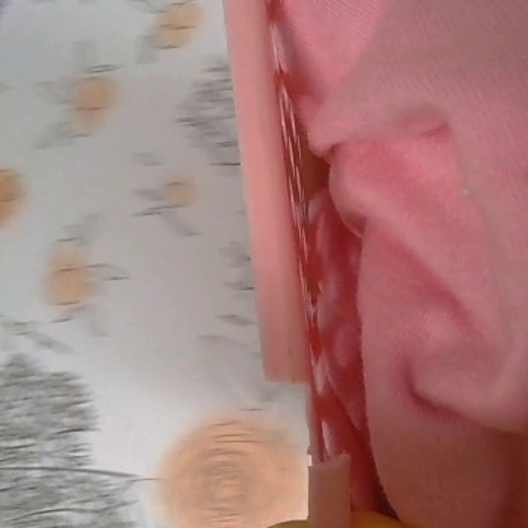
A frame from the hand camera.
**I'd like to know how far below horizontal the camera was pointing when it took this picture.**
Around 75 deg.

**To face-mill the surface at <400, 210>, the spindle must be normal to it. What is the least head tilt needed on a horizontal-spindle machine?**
Around 52 deg.

